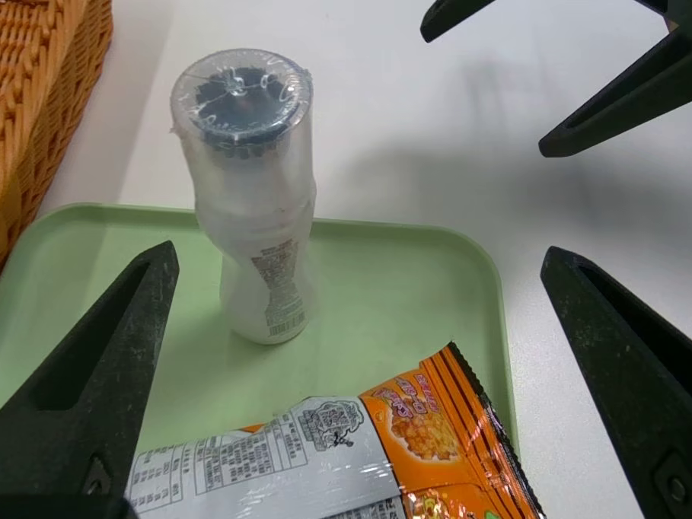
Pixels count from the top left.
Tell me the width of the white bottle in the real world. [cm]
4.0 centimeters
